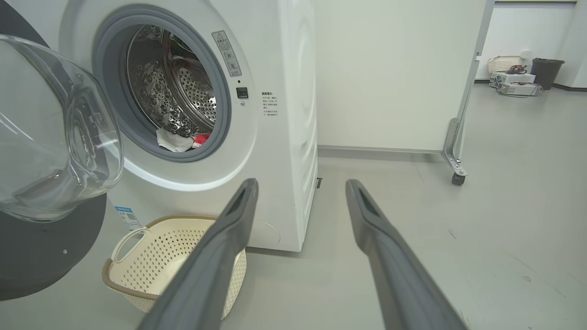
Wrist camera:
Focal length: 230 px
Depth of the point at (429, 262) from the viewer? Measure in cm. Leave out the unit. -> 52.3
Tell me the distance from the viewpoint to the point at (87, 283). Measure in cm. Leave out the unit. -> 53.4
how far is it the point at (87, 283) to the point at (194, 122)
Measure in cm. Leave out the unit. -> 47.8
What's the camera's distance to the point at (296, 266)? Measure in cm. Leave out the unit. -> 54.2
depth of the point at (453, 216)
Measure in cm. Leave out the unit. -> 64.3
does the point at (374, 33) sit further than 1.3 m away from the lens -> No
